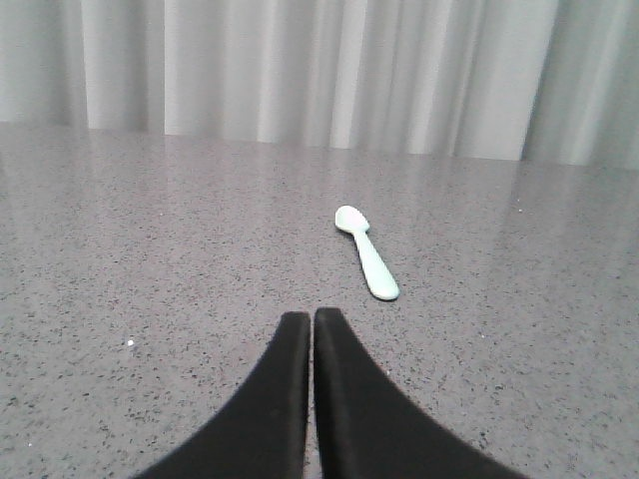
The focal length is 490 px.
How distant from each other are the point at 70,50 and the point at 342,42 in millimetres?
423

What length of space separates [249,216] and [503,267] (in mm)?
242

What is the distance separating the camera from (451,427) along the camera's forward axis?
0.255 m

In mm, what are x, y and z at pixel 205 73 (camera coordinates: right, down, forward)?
(-159, -225, 770)

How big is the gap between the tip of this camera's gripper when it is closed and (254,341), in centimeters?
19.5

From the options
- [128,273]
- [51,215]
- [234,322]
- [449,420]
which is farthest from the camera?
[51,215]

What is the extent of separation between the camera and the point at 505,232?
20.18 inches

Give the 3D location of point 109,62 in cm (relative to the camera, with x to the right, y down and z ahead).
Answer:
(-29.7, -23.4, 74.7)

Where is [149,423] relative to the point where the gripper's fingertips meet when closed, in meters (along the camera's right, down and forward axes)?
(-0.077, 0.069, 0.121)

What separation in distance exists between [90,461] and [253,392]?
0.181 metres

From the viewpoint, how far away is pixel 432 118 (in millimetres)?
784

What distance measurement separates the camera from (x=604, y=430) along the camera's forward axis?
10.32 inches

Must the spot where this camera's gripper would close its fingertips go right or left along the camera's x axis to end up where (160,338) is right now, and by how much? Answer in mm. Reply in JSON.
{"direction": "left", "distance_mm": 90}

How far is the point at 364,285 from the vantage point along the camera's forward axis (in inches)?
15.04

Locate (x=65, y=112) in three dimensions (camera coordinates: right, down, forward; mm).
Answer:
(-394, -173, 812)

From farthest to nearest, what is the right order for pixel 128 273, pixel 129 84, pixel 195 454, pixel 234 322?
pixel 129 84, pixel 128 273, pixel 234 322, pixel 195 454

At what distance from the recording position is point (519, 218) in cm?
55.6

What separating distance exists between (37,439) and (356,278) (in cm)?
23.6

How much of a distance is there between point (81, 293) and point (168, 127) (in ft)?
1.540

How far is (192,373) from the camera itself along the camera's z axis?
10.85 inches

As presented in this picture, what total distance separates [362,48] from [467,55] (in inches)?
6.83

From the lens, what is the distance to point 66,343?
11.46 inches

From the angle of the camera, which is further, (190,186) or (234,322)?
(190,186)

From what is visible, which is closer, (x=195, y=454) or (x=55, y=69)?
(x=195, y=454)

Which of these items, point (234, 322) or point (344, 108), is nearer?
point (234, 322)

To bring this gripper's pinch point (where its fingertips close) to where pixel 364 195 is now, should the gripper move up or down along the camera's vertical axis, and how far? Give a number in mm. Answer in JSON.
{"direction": "up", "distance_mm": 58}

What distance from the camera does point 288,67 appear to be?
75.9 centimetres
